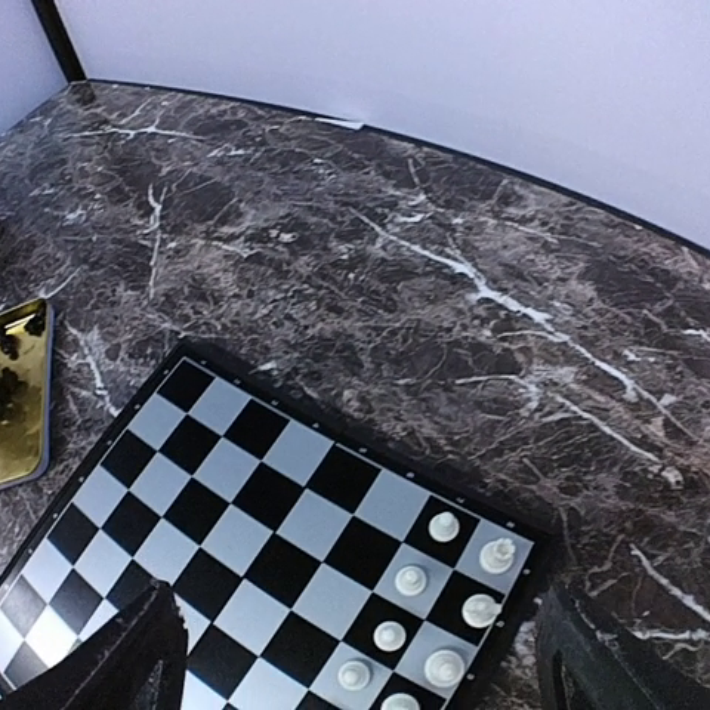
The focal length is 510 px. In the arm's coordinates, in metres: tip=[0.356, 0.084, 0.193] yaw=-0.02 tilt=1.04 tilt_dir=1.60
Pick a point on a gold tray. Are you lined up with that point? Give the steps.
Gold tray: pixel (19, 454)
Going straight down, the gripper lands at: (387, 640)
Offset right in the image ≈ -0.278 m
Offset up in the image ≈ 0.110 m
Image right, in the arm's axes = (cos(yaw), sin(yaw)) = (cos(-0.02), sin(-0.02)) = (1.000, -0.020)
Image up, in the arm's axes = (-sin(yaw), cos(yaw)) = (0.020, 1.000)
Move = offset right * image right + offset up * image up = -0.278 * (1.000, -0.020) + 0.110 * (0.020, 1.000) = (-0.276, 0.116) m
Goal = tip + move = (0.356, 0.084) + (-0.276, 0.116) = (0.080, 0.200) m
Distance to move = sqrt((-0.276)^2 + 0.116^2) = 0.299 m
Lined up (within 0.02 m)? 0.299 >= 0.02, so no
